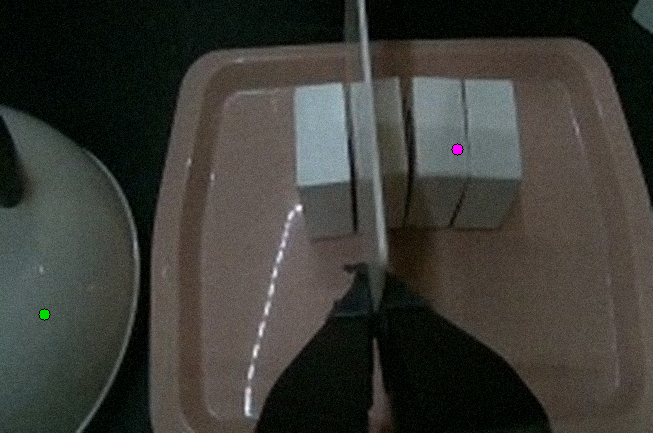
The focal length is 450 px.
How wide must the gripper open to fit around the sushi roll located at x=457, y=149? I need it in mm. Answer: 20
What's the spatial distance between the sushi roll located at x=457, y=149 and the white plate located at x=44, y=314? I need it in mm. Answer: 156
